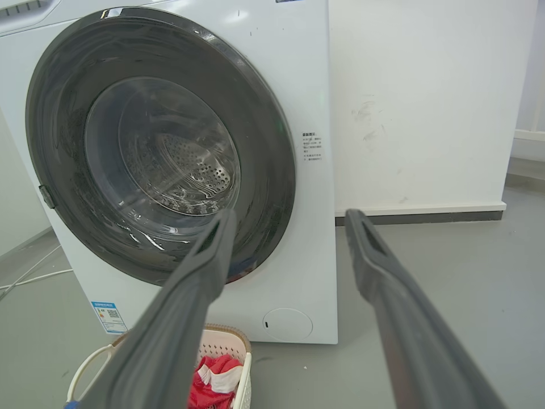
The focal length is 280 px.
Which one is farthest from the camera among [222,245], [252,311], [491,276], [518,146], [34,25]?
[518,146]

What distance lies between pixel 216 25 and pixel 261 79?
102mm

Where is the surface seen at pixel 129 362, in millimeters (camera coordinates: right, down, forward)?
(-30, 33, 60)

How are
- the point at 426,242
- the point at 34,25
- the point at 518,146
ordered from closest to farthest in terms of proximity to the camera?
the point at 34,25
the point at 426,242
the point at 518,146

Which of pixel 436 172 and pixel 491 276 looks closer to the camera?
pixel 491 276

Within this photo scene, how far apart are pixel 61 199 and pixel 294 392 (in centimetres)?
60.9

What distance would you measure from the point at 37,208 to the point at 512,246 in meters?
1.933

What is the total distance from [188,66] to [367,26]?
71.6 centimetres

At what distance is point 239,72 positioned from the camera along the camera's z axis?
37.8 centimetres

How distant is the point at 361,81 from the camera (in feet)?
3.045

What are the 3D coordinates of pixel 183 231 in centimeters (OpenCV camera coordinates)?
(-18.7, 5.5, 59.3)

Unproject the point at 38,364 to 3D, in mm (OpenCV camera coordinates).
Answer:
(-620, 425, 748)

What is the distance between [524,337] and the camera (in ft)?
2.027

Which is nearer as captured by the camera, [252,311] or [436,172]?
[252,311]

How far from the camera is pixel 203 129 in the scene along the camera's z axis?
504 mm

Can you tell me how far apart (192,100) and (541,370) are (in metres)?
0.874

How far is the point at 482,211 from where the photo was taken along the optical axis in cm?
104.8

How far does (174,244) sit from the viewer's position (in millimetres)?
568

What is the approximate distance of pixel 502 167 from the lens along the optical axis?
0.968 meters

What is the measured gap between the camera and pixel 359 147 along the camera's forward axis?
3.360 feet

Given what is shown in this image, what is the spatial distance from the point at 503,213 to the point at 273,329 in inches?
41.79

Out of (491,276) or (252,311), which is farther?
(491,276)

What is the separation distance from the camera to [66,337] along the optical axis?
2.697 ft
